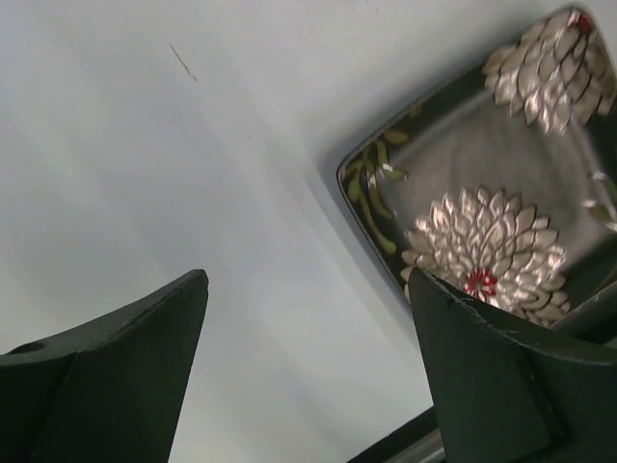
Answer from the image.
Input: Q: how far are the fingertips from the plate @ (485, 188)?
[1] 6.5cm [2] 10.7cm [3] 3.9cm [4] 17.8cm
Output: 4
